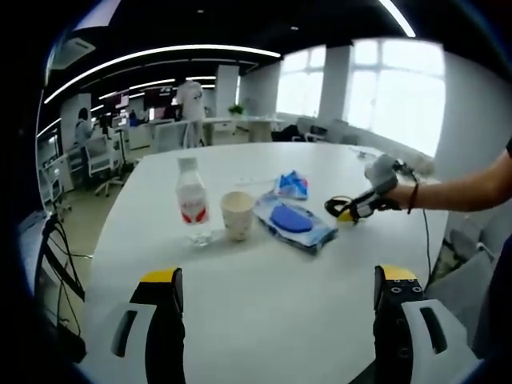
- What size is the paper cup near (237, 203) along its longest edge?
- 0.099 m
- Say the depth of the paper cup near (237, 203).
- 0.325 m
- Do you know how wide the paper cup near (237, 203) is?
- 0.053 m
